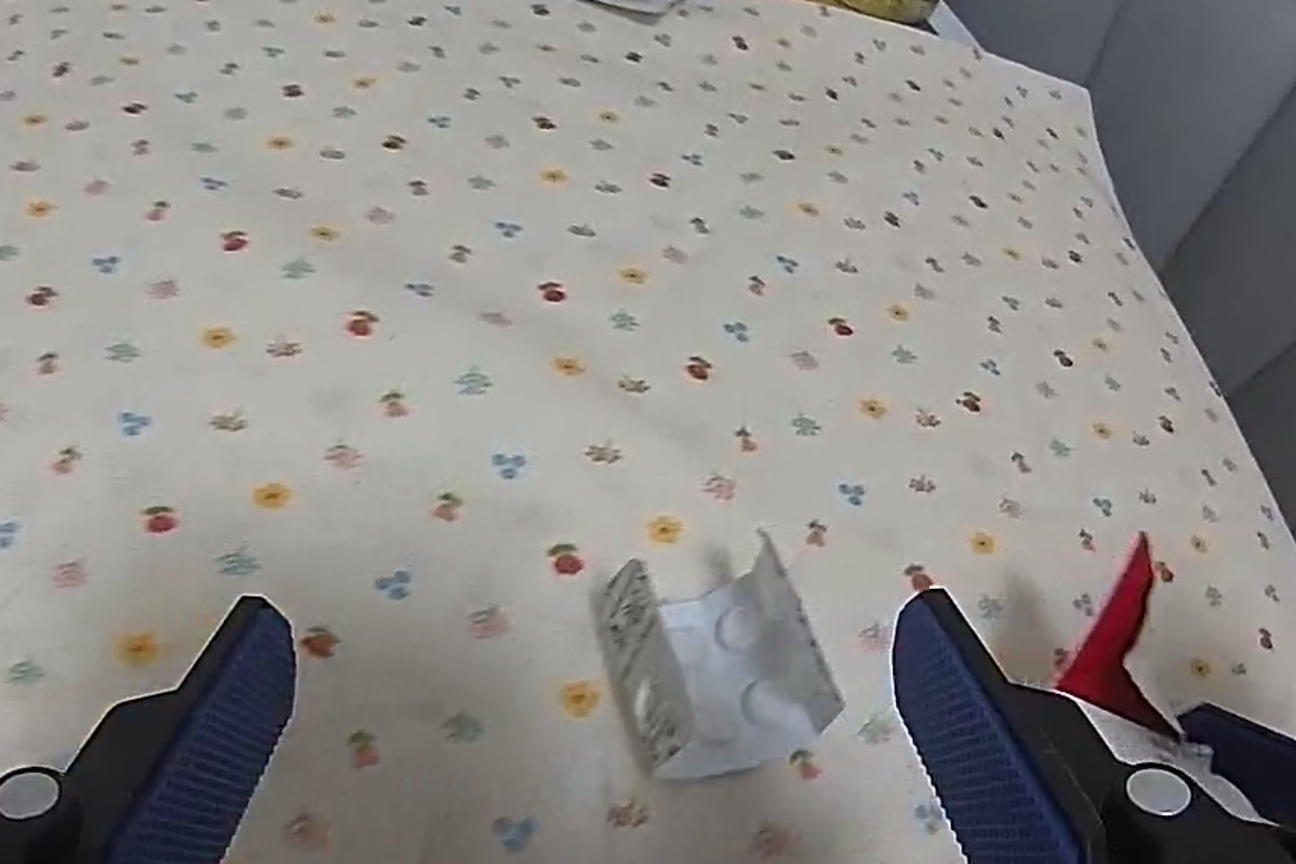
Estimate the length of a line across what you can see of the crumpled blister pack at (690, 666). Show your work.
Physical size ≈ 4.1 cm
Edge pixels: (615, 694), (808, 623)
Apparent size = √((808 − 615)² + (694 − 623)²) = 206 px
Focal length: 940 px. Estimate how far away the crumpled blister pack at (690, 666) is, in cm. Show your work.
Distance from the camera = focal length × physical size ÷ apparent size = 940 × 4.1 ÷ 206 = 18.7 cm
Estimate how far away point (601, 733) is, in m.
0.174
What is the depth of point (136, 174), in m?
0.254
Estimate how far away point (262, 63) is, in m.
0.311
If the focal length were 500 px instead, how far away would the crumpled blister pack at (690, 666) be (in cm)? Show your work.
Distance from the camera = focal length × physical size ÷ apparent size = 500 × 4.1 ÷ 206 = 10.0 cm
